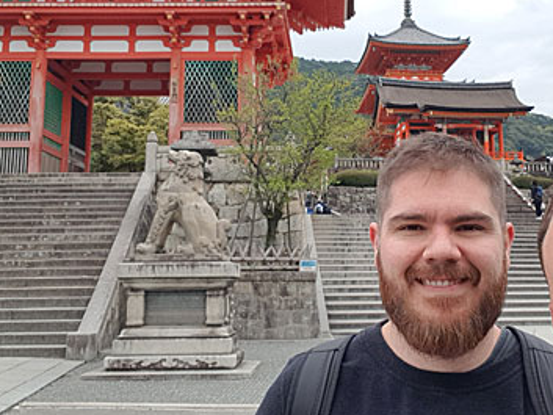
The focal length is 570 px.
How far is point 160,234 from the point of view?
848 centimetres

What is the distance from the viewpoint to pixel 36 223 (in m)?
12.8

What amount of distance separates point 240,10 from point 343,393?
14870 millimetres

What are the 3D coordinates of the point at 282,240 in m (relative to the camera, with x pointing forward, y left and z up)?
(14.43, -0.19, -0.81)

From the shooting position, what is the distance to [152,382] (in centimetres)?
741

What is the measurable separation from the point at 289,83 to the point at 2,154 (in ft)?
26.1

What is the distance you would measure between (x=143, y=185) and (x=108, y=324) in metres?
4.69

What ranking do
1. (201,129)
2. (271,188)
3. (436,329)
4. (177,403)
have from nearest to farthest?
(436,329) < (177,403) < (271,188) < (201,129)

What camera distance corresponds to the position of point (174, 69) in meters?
16.0

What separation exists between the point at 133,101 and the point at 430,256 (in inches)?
1365

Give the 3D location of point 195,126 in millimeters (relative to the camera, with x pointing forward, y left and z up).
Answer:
(15683, 2172, 2229)

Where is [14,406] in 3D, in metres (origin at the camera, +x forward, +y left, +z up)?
(6.34, 2.61, -1.99)

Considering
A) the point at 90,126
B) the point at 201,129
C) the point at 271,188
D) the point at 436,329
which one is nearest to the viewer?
the point at 436,329

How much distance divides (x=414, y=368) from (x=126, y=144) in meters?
29.6

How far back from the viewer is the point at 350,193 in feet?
73.7

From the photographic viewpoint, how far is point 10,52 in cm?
1653

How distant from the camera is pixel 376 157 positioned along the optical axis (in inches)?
1104

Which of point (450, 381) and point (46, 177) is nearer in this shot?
point (450, 381)

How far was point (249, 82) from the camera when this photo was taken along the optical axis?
14672 mm

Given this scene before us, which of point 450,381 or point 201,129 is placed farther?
point 201,129

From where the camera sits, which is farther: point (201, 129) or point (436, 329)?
point (201, 129)

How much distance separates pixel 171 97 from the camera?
15.8 meters

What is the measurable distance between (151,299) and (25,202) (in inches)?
271
